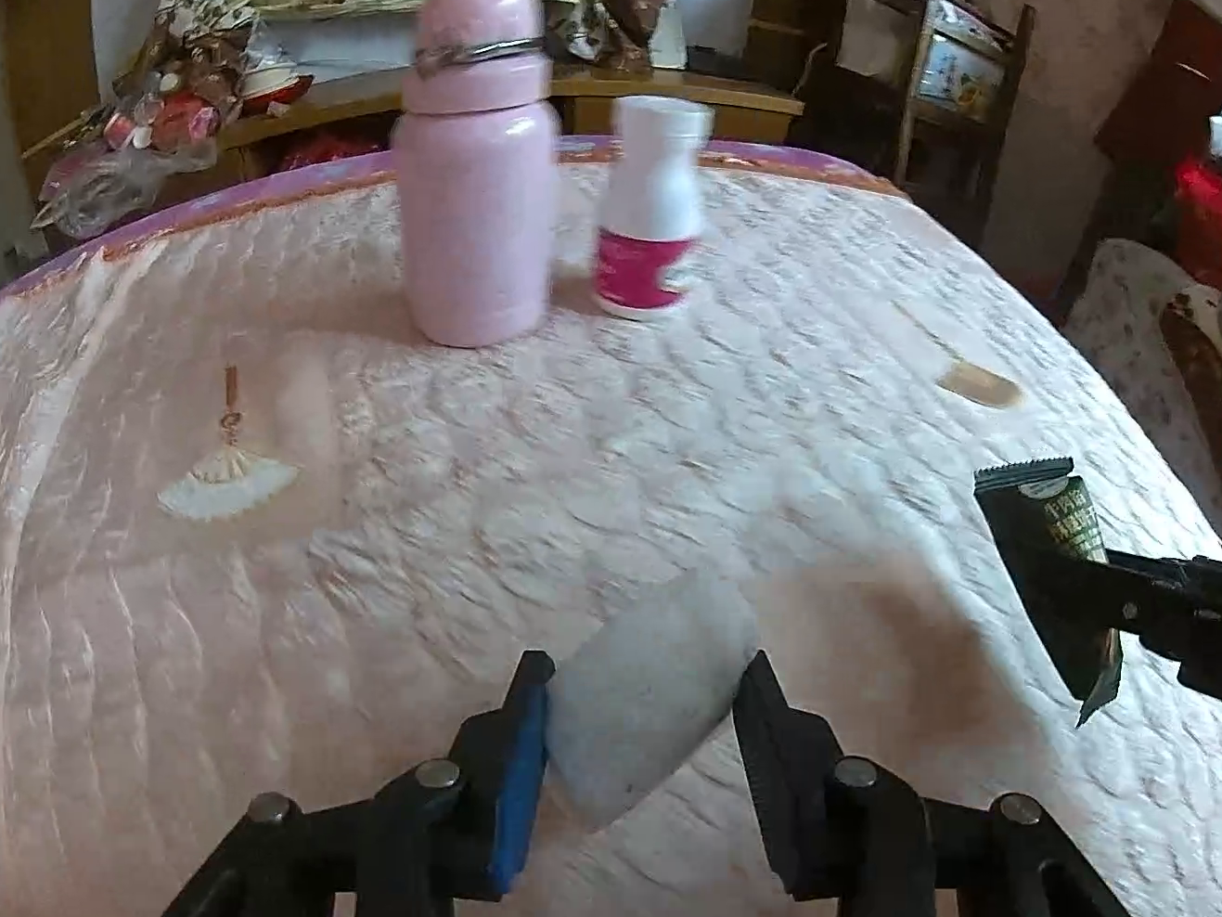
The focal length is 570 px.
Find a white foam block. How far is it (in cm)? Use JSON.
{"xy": [650, 681], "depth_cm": 10.7}
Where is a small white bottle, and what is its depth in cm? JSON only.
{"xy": [650, 216], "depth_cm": 22.7}
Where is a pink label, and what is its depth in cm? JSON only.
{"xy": [630, 267], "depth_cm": 24.5}
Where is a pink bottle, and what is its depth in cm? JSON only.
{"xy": [476, 133], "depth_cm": 16.6}
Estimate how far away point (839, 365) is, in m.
0.270
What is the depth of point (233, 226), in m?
0.327
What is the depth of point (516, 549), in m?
0.183
